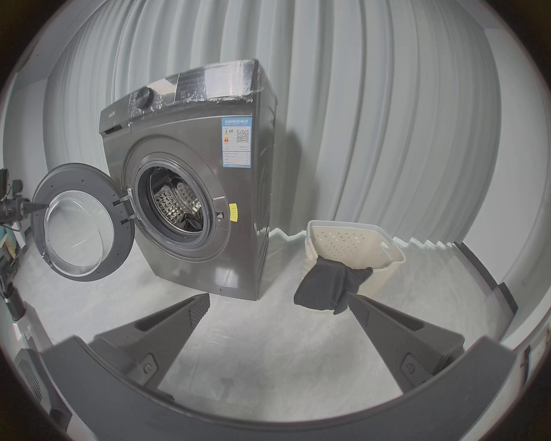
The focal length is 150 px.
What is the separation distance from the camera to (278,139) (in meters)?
0.791

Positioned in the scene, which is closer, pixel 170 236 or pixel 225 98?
pixel 225 98

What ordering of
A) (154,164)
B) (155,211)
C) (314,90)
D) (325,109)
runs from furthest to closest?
1. (325,109)
2. (314,90)
3. (155,211)
4. (154,164)

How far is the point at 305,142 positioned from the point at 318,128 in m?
0.124

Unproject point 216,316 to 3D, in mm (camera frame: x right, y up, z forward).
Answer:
(-267, -433, 570)

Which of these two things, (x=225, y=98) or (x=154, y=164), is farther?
(x=154, y=164)

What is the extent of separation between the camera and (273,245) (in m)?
1.014

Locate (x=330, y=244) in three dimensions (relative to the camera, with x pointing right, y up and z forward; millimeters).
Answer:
(268, -118, 705)

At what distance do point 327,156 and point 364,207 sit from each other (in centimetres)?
45.4

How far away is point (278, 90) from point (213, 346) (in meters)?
1.230

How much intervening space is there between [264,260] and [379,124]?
101.0cm

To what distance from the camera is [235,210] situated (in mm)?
391

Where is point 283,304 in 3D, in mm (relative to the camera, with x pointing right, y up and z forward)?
(38, -404, 656)

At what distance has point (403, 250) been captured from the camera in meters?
1.015

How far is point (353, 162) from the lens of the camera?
2.715ft

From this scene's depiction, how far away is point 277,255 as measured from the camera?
0.942 metres

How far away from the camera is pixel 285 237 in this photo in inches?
43.42

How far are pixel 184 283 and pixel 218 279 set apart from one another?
0.245 metres

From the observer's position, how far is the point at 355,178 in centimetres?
86.4

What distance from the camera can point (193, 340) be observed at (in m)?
0.461

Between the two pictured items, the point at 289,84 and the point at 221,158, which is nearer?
the point at 221,158

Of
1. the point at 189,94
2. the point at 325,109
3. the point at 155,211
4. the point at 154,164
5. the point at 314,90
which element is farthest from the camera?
the point at 325,109

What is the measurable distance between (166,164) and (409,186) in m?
1.332
